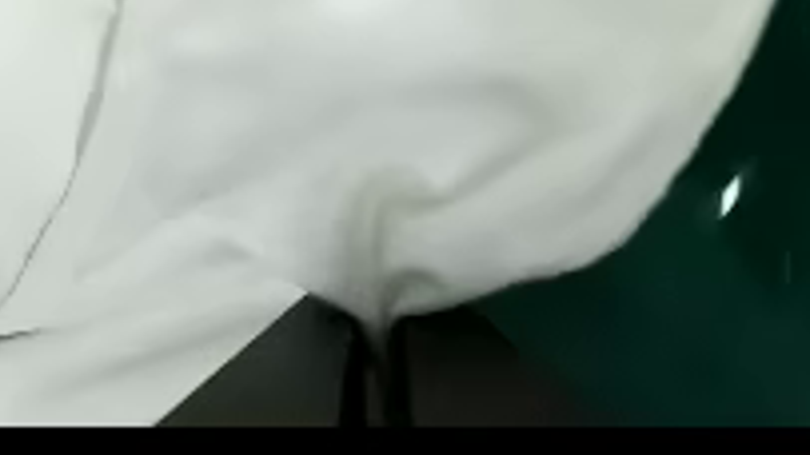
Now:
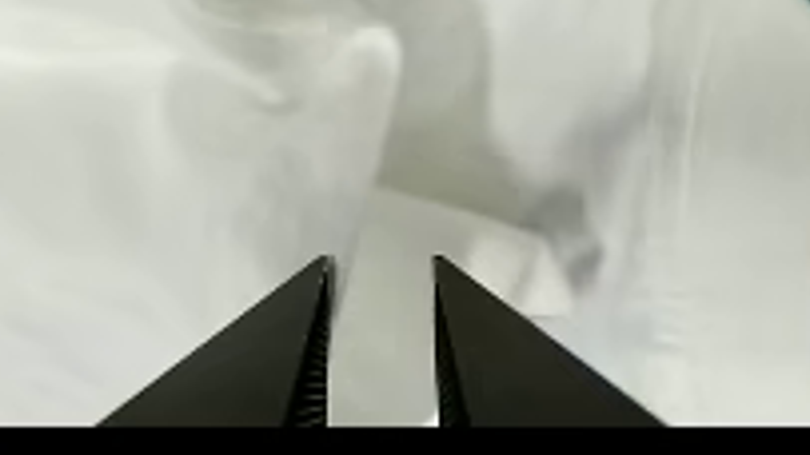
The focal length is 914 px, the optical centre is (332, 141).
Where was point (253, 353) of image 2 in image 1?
on the gripper
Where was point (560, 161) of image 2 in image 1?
out of view
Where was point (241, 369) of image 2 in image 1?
on the gripper
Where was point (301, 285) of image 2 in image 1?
on the gripper
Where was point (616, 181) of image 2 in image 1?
out of view
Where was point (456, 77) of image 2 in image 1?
out of view
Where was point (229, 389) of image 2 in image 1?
on the gripper
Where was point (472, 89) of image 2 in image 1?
out of view
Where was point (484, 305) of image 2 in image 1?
on the gripper
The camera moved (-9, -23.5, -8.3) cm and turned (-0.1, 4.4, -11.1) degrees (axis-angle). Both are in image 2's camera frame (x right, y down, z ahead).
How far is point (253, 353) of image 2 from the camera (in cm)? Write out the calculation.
Match in image 1: it moves with the camera, so can't triangulate
Estimated depth ≈ 12.3 cm
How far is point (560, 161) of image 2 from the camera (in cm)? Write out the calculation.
Match in image 1: out of view, so can't triangulate
Estimated depth ≈ 19.8 cm
